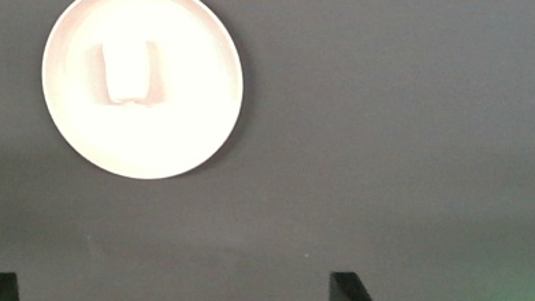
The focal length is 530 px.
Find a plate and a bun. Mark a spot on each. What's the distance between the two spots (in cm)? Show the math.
Plate: at (188, 137), depth ~ 52.5 cm
Bun: at (125, 74), depth ~ 49.1 cm
Difference in the image plane ~ 8.3 cm
Depth difference = 52.5 - 49.1 = 3.4 cm
Straight-line distance = sqrt(difference in the image plane**2 + depth difference**2) = sqrt(8.3**2 + 3.4**2) = 9.0 cm
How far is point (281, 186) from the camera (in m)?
0.547
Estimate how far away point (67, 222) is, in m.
0.583
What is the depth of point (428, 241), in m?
0.545
